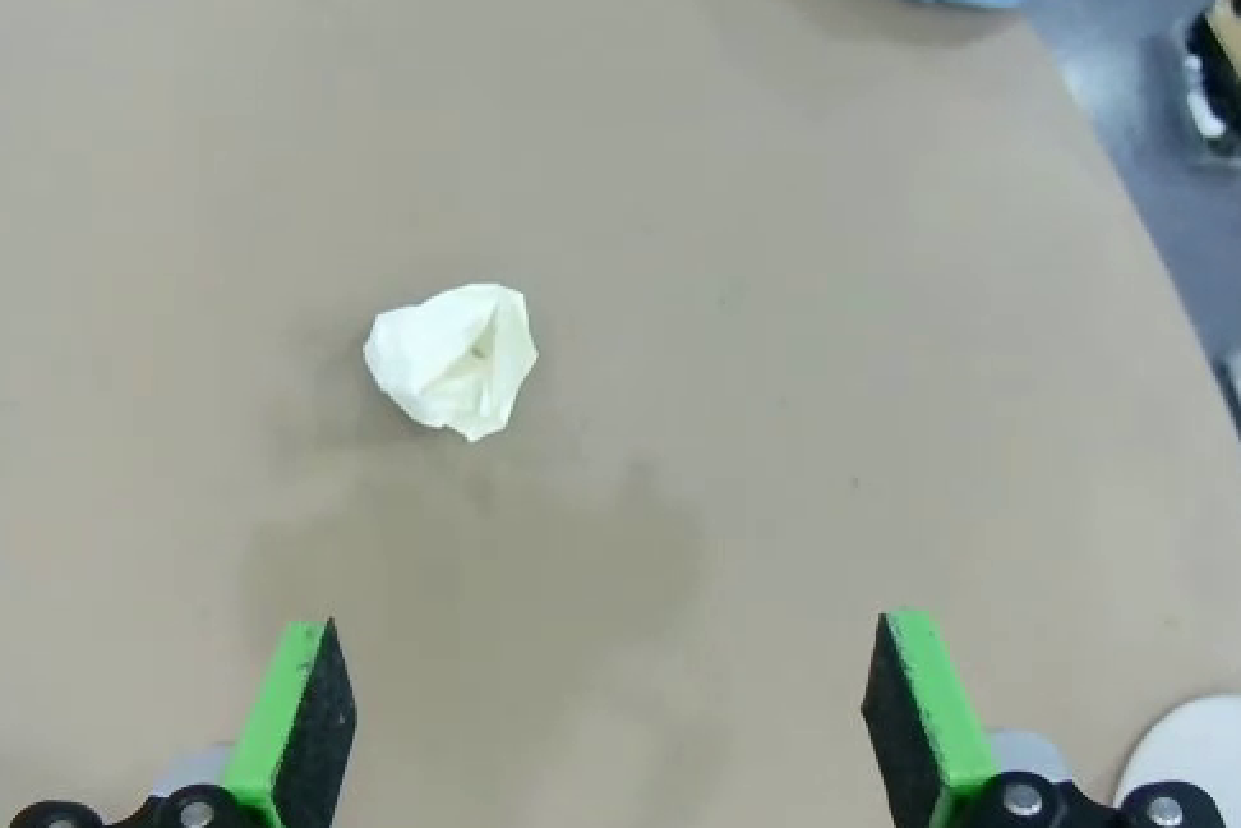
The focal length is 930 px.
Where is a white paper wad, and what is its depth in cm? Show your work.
Position in the image: (450, 356)
Edges: (434, 298), (482, 435)
Size in the image = sqrt((482 - 434)^2 + (435 - 298)^2) = 145 px
Actual size: about 5.0 cm
Distance = focal length * actual size / size in the image = 930 * 5.0 / 145 = 32.1 cm
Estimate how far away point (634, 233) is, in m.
0.344
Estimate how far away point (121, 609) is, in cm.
29.2
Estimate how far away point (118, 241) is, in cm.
30.2
